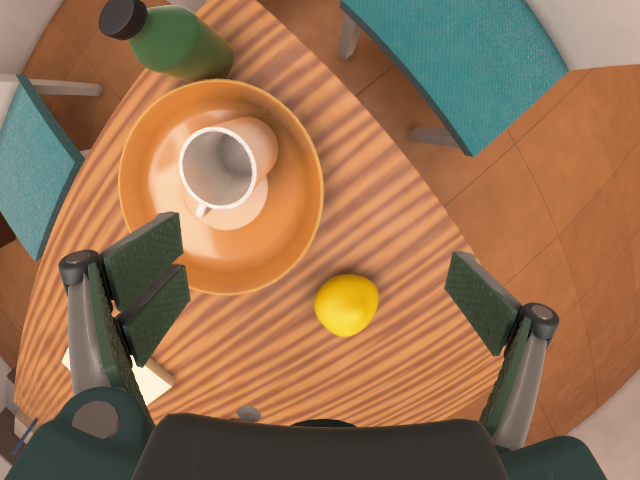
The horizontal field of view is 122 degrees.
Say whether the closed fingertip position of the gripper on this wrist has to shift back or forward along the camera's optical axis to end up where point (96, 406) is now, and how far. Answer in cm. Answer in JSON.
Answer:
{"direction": "back", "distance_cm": 13.6}

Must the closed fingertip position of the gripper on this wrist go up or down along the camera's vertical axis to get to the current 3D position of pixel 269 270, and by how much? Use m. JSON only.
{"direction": "down", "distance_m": 0.023}

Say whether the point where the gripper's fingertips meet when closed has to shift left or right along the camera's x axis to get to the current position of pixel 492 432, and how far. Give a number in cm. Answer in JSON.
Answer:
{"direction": "right", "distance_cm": 4.7}

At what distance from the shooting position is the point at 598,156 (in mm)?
1018

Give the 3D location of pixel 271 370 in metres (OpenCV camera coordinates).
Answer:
(-0.085, 0.229, 0.489)

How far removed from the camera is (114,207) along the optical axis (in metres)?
0.39

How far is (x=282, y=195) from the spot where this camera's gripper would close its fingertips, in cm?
21.0

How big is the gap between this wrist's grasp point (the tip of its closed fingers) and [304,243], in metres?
0.17

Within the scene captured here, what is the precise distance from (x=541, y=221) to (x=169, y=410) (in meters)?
1.58

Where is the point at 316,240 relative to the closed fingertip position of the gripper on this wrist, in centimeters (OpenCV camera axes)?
(-0.3, -1.5, 22.8)

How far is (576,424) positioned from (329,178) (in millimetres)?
3649

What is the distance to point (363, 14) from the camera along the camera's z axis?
50.2 centimetres

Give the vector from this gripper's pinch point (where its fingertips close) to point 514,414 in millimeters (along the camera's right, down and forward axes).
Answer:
(60, 36, -110)

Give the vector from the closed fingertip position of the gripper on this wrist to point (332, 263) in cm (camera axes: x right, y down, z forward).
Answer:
(1.9, 1.7, 23.9)

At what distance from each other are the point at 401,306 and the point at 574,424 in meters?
3.39

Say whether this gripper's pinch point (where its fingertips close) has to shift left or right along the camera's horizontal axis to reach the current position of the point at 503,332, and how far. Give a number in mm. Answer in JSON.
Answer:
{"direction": "right", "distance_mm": 84}

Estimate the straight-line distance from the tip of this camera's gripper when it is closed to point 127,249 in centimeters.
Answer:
10.4

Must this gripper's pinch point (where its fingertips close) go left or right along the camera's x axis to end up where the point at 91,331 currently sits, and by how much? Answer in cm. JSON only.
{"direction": "left", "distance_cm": 5.8}

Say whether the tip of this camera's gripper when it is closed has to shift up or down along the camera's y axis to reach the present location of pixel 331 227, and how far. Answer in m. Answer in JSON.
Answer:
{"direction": "up", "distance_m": 0.032}

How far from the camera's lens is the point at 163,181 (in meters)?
0.36
